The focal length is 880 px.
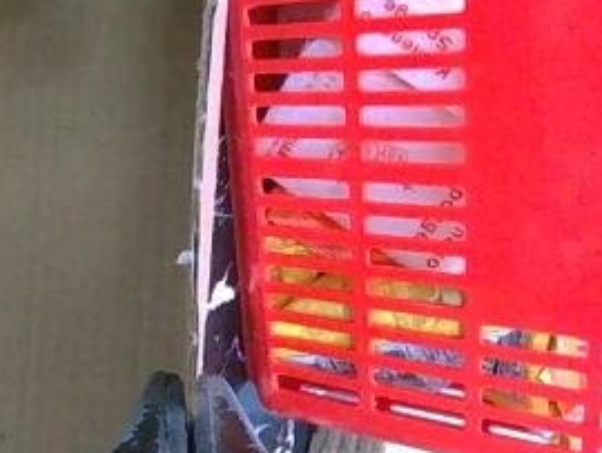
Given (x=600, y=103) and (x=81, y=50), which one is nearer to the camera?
(x=81, y=50)

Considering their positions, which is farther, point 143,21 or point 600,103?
point 600,103

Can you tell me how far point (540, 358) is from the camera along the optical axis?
14.82 inches

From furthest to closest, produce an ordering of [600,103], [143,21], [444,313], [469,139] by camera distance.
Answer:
[444,313], [469,139], [600,103], [143,21]

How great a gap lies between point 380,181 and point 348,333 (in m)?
0.08

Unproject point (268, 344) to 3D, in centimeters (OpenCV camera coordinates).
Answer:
(-1.6, 5.8, 42.4)

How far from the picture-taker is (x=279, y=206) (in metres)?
0.40

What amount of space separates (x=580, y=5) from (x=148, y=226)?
0.22 m

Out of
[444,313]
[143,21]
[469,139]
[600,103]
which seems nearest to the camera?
[143,21]

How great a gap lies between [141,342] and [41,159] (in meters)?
0.05

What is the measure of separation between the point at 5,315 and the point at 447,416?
0.869 ft

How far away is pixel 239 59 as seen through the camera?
1.271 ft

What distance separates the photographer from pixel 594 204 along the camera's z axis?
34.9 centimetres

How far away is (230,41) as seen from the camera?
388 millimetres

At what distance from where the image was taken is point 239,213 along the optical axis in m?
0.41

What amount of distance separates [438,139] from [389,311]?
8.2cm

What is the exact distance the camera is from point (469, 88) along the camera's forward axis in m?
0.35

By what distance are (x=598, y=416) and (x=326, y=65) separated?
0.18 metres

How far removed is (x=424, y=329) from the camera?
39.4 centimetres

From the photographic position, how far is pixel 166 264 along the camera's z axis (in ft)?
0.56

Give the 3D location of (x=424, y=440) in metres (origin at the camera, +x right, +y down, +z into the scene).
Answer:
(0.057, 0.100, 0.408)

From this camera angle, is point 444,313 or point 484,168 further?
point 444,313

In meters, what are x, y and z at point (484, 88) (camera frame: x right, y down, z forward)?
(0.070, -0.053, 0.352)
